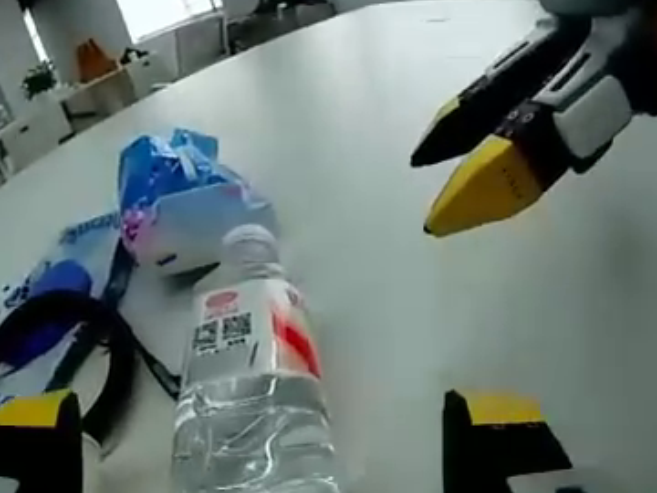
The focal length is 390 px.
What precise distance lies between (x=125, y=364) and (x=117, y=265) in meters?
0.106

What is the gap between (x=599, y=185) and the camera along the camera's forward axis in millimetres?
246

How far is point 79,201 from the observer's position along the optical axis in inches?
16.99

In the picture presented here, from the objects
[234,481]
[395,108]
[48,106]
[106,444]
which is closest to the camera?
[234,481]

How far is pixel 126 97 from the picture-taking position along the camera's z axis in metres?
2.816

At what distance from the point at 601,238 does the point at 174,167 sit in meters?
0.288

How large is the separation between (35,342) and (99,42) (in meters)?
5.356

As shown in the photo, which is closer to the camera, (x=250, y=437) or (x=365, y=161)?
(x=250, y=437)

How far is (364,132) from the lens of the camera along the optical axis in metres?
0.395

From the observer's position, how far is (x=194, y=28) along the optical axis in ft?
6.856

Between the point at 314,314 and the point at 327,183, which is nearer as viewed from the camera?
the point at 314,314

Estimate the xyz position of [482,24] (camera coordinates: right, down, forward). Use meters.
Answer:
(0.379, -0.499, 0.747)

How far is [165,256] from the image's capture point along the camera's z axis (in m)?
0.243

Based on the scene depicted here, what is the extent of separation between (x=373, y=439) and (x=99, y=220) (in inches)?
11.86

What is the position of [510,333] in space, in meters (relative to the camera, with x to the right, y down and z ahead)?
(0.093, 0.045, 0.179)

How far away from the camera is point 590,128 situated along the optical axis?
0.117 meters

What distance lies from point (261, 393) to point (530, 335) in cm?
13.5

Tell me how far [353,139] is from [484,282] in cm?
22.8

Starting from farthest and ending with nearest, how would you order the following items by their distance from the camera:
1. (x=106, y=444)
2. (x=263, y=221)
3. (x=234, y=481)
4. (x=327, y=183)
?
(x=327, y=183), (x=263, y=221), (x=106, y=444), (x=234, y=481)

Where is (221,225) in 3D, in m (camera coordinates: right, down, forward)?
(-0.072, -0.014, 0.255)

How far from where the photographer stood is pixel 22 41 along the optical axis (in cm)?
370.5

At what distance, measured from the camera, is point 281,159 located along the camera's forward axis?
38.3cm
